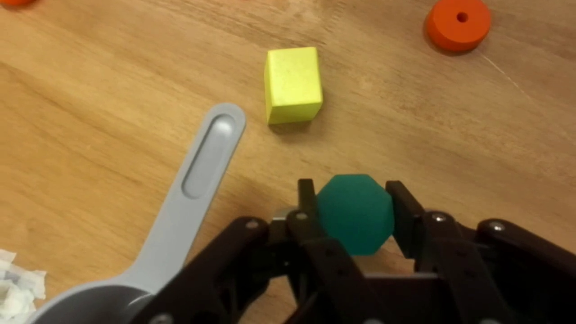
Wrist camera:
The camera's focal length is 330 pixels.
Let me know the depth of the point at 417,142. I need it in inches. Answer in JSON.
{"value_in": 7.9}
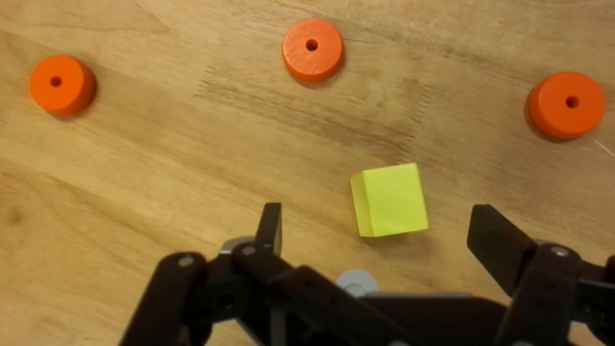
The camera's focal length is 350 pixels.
Let me know the depth of the point at 295,302. I need it in inches. Answer in JSON.
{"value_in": 3.4}
